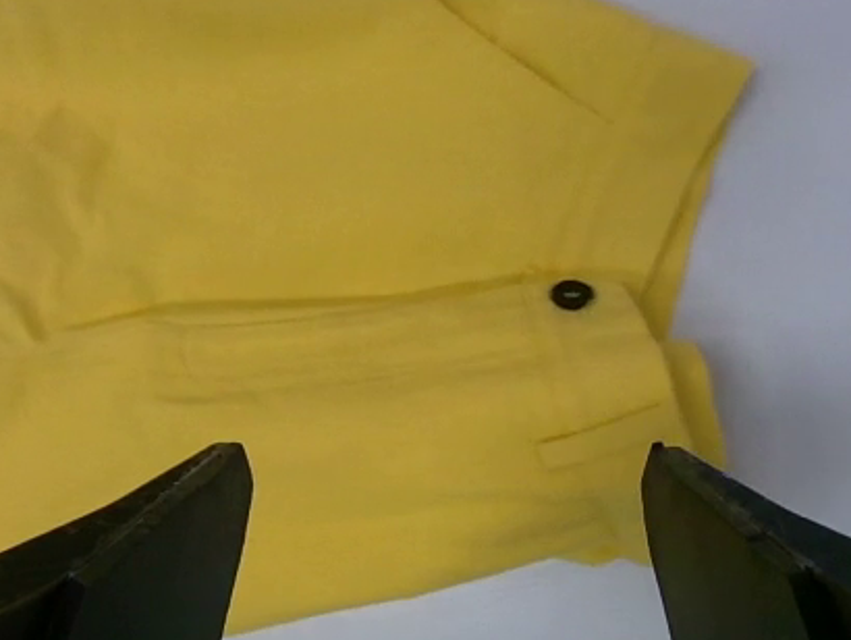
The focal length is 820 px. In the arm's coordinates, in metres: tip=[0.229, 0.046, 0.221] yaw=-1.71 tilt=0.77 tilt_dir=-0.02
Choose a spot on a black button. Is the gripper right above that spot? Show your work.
Black button: pixel (569, 294)
Where the gripper would land: (505, 356)
Offset right in the picture ≈ 0.027 m
Offset up in the picture ≈ 0.025 m
Picture right, in the arm's axes = (cos(yaw), sin(yaw)) = (cos(-1.71), sin(-1.71)) = (-0.139, -0.990)
Picture up, in the arm's axes = (-sin(yaw), cos(yaw)) = (0.990, -0.139)
Move = offset right × picture right + offset up × picture up = 0.027 × (-0.139, -0.990) + 0.025 × (0.990, -0.139) = (0.021, -0.030) m
New position = tip + move = (0.229, 0.046) + (0.021, -0.030) = (0.250, 0.016) m
Distance to move = √(0.021² + (-0.030)²) = 0.037 m
Lined up (within 0.02 m)? 0.037 ≥ 0.02, so no
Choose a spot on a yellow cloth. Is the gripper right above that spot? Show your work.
Yellow cloth: pixel (160, 173)
Where the gripper would land: (505, 356)
Offset right in the picture ≈ -0.160 m
Offset up in the picture ≈ 0.083 m
Picture right, in the arm's axes = (cos(yaw), sin(yaw)) = (cos(-1.71), sin(-1.71)) = (-0.139, -0.990)
Picture up, in the arm's axes = (-sin(yaw), cos(yaw)) = (0.990, -0.139)
Move = offset right × picture right + offset up × picture up = -0.160 × (-0.139, -0.990) + 0.083 × (0.990, -0.139) = (0.104, 0.147) m
New position = tip + move = (0.229, 0.046) + (0.104, 0.147) = (0.333, 0.193) m
Distance to move = √(0.104² + 0.147²) = 0.180 m
Lined up (within 0.02 m)? 0.180 ≥ 0.02, so no
